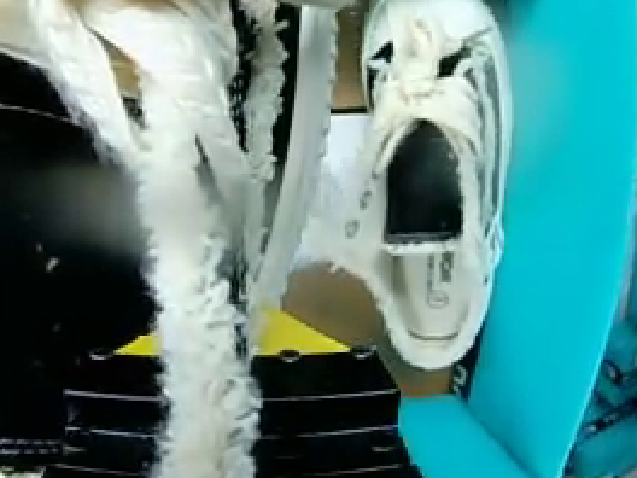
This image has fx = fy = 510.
Next, the distance between the shoebox at 563,102 and pixel 435,353.
Answer:
Close to 0.187 meters.
Which is further into the scene, pixel 633,32 or the shoebox at 563,102?
Answer:
The shoebox at 563,102, by depth.
which one closer to camera, pixel 435,353 or pixel 348,261?
Answer:
That would be pixel 348,261.
Please report the distance between the lens and pixel 539,416.
Answer:
The depth is 0.320 meters.
